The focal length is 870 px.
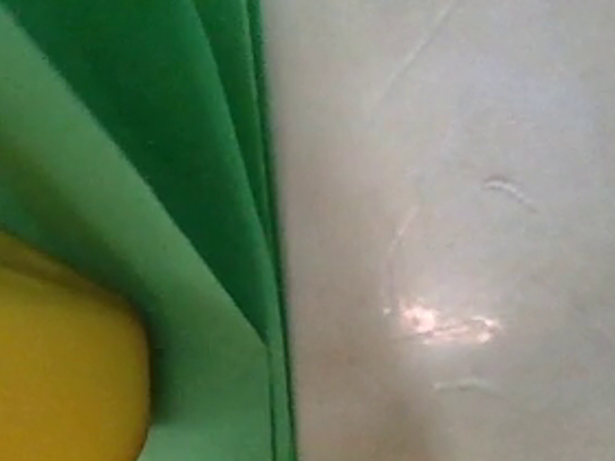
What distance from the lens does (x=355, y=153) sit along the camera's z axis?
0.215 feet

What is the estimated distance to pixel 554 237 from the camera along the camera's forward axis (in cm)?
5.8

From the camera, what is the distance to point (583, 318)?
0.190 feet

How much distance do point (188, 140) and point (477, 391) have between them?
3.1cm

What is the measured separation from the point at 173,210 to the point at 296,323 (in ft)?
0.049

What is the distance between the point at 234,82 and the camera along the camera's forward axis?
69 mm

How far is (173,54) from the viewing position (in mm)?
72

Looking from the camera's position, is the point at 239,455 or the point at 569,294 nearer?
the point at 569,294

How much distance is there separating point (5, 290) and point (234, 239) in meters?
0.020

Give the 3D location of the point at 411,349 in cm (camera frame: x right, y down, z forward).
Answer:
(0.8, 0.9, 6.7)

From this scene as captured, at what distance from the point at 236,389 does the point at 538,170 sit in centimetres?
3.3

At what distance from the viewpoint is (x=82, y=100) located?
8.1cm

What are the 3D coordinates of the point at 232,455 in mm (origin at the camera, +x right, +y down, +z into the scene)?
(-7, 21, 79)

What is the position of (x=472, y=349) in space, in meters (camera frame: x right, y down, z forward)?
(0.012, 0.009, 0.063)

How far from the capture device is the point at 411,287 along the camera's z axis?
6.5cm

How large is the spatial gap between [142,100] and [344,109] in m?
0.020

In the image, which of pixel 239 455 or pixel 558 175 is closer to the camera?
pixel 558 175

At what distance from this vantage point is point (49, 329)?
70 millimetres

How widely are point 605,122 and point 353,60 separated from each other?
18 mm

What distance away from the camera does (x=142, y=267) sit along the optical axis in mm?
81
